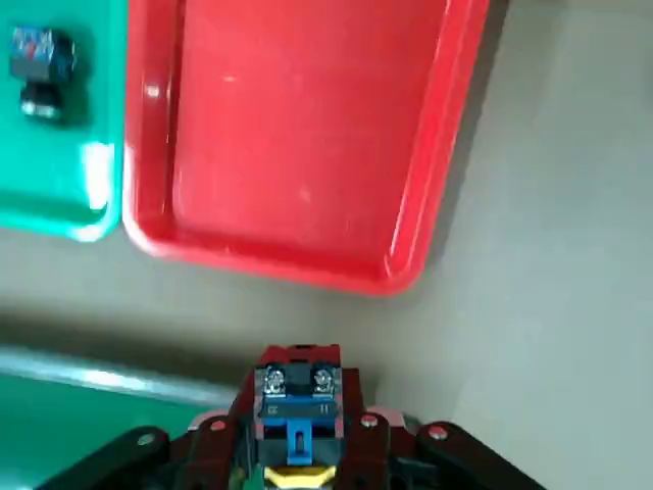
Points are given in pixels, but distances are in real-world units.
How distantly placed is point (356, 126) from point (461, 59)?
94 mm

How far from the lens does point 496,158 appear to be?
0.340 m

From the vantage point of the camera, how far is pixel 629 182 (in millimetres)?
339

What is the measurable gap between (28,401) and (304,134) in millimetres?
337

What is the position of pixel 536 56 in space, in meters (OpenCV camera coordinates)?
(0.169, -0.154, 0.318)

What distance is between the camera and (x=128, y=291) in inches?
15.28

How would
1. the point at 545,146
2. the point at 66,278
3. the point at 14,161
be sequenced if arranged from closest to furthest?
the point at 545,146 < the point at 14,161 < the point at 66,278

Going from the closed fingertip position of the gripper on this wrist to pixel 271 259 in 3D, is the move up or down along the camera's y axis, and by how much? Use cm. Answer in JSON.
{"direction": "up", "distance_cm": 4.3}

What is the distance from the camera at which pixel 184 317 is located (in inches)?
15.44

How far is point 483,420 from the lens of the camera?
40.7 centimetres

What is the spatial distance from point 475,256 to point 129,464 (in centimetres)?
32.9

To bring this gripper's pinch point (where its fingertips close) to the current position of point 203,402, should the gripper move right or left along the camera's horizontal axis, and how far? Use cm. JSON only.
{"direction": "left", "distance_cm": 9.9}

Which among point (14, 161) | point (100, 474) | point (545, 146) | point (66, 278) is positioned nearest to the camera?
point (100, 474)

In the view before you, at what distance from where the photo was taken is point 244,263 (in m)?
0.343

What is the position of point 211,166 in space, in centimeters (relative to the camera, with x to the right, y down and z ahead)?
(-10.3, -7.1, 35.0)

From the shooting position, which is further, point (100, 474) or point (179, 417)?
point (179, 417)

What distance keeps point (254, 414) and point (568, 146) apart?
34.1 cm

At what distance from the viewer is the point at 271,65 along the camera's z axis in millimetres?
326

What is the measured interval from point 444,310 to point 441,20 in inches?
9.87

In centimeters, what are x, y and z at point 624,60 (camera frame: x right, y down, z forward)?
(23.8, -14.9, 31.5)

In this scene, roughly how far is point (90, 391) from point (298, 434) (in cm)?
29.5

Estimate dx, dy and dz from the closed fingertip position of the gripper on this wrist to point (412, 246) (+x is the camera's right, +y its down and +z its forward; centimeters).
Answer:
(8.0, -5.5, 17.9)

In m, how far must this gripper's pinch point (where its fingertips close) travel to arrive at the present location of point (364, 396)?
0.274

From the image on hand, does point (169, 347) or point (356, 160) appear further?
point (169, 347)

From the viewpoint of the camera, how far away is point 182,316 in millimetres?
392

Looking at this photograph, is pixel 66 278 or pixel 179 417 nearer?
pixel 179 417

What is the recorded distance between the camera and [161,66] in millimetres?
320
